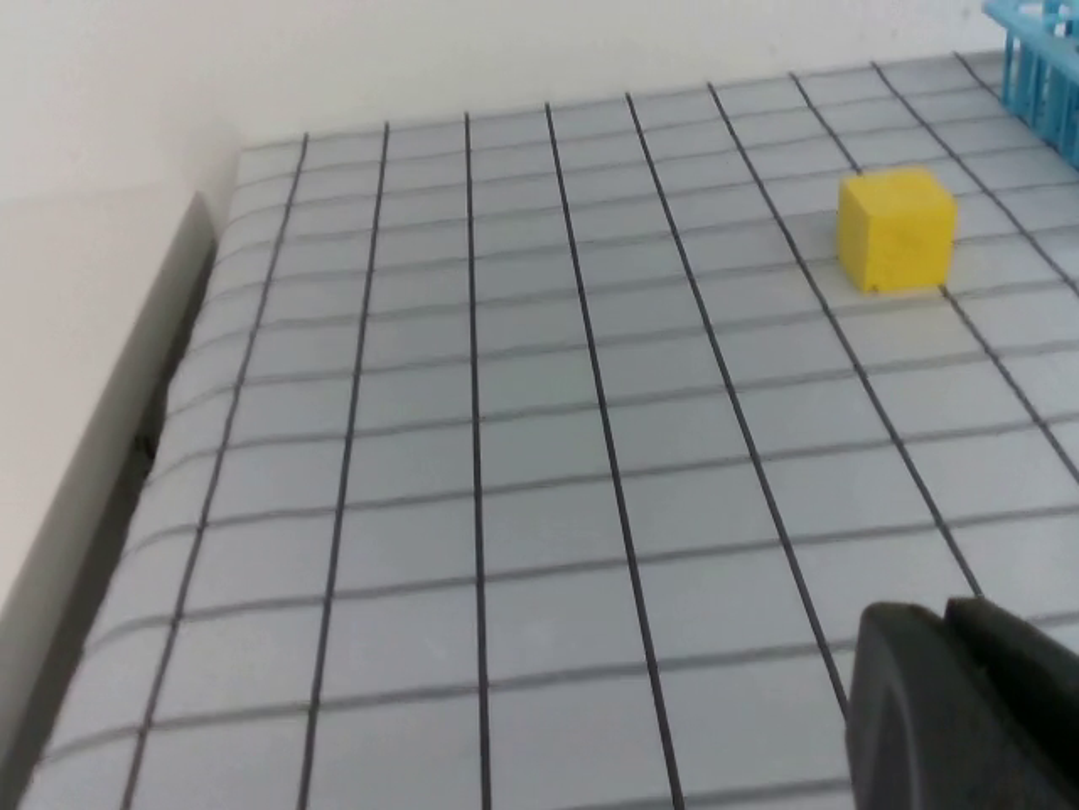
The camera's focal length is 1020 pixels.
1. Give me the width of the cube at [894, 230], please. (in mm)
50 mm.
